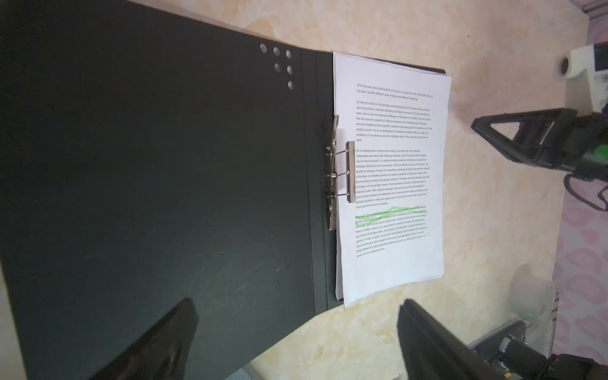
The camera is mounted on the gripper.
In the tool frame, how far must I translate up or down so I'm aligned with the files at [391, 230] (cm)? In the gripper frame, the vertical correction needed to align with the files at [391, 230] is 10.7 cm down.
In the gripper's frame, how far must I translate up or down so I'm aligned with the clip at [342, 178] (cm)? The up/down move of the end effector in its own frame that lines it up with the clip at [342, 178] is 2.3 cm down.
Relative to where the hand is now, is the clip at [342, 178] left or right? Compared with the jaws, the clip at [342, 178] is off to the right.
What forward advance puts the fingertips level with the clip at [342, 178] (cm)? The remaining forward travel before the fingers are even with the clip at [342, 178] is 19.0 cm.
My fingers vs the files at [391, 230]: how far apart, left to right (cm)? For the fingers to line up with the files at [391, 230], the hand should shift 14.7 cm right.
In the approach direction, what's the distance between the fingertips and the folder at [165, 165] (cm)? In the pointing direction, the distance still to close between the jaws and the folder at [165, 165] is 12.1 cm.
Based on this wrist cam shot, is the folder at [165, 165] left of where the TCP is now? Yes.
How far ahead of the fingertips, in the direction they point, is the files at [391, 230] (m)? The forward offset of the files at [391, 230] from the gripper's fingertips along the tool axis is 0.198 m.
